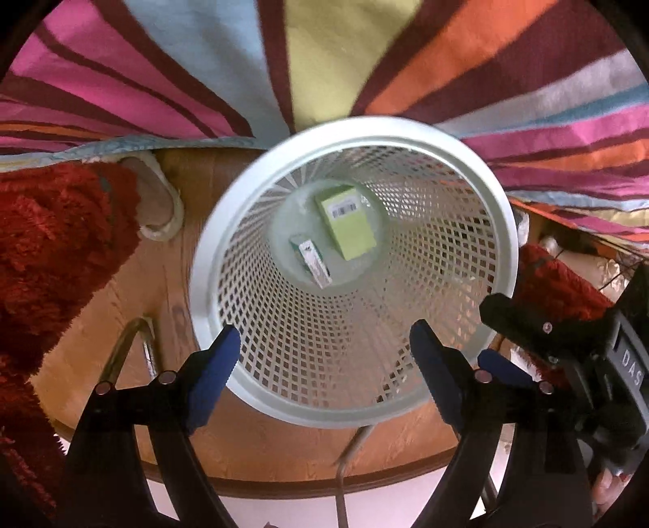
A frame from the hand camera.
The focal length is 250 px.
How far does the point at (368, 345) lie from the point of view of this shot?
[1] 28.2 centimetres
[2] 18.8 centimetres
[3] 42.2 centimetres
1
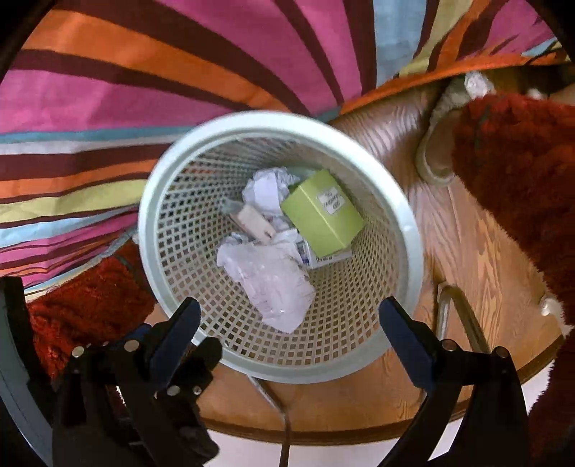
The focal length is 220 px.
How far does the point at (292, 175) lie from the point of view of this shot?
[1] 13.6 centimetres
[2] 54.1 centimetres
[3] 27.1 centimetres
[4] 107.7 centimetres
3
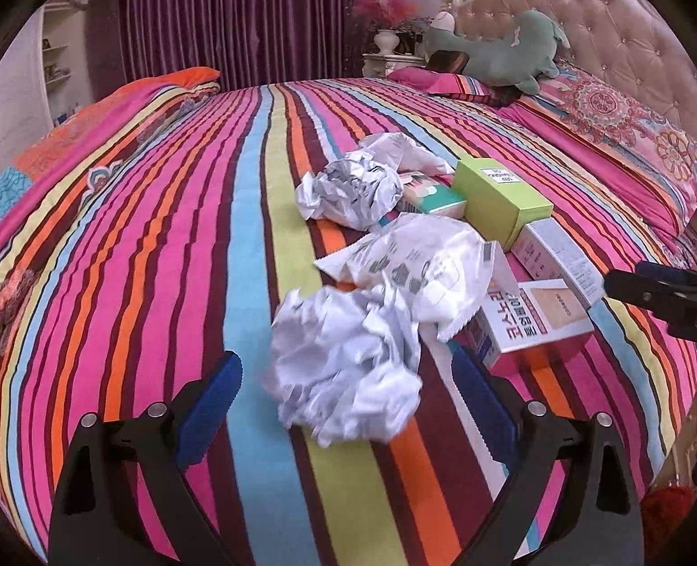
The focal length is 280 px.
How far does the point at (313, 394) lie from the point of view of this shot?
[1] 15.2 centimetres
[2] 5.6 centimetres
[3] 9.3 centimetres
[4] 25.0 centimetres
3
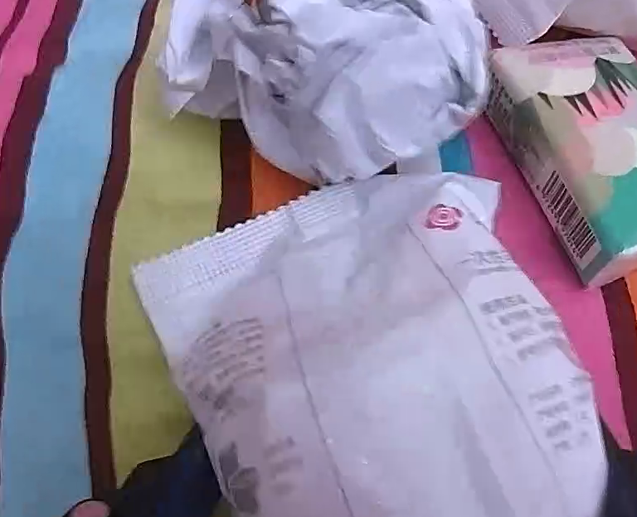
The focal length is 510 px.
How far does the point at (616, 31) lie from the point of view of this shot?
[1] 12.5 centimetres
[2] 19.7 centimetres
1
